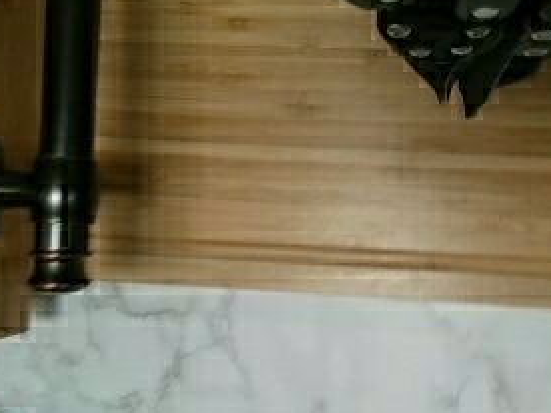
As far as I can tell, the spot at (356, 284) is 315 mm from the camera.
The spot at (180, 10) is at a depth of 339 mm.
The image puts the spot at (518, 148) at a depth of 297 mm.
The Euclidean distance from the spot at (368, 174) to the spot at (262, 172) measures 56 mm.
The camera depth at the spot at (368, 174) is 315 mm.
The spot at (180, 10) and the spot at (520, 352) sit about 255 mm from each other.
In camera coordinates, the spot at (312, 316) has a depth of 336 mm.
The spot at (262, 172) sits 328 mm from the camera.
